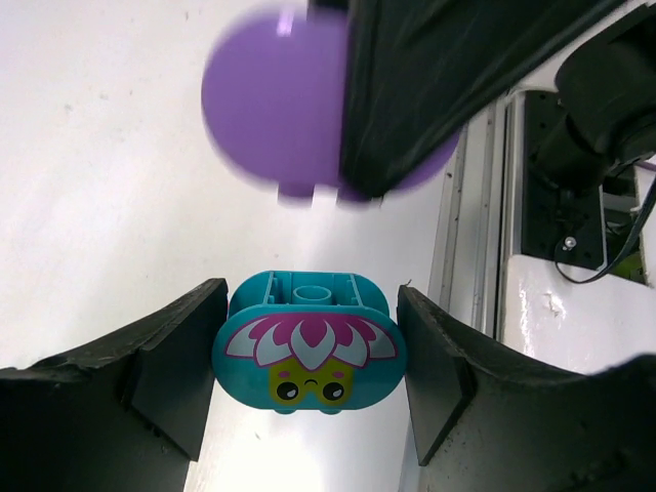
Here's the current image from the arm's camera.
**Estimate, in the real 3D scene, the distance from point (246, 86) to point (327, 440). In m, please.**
Best guess: 0.276m.

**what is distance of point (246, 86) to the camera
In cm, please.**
The camera is 8.7cm from point (246, 86).

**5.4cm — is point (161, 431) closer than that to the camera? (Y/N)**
N

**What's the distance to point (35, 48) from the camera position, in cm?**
45.4cm from the camera.

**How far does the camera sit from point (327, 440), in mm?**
298mm, roughly.

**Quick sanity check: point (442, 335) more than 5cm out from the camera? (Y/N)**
Y

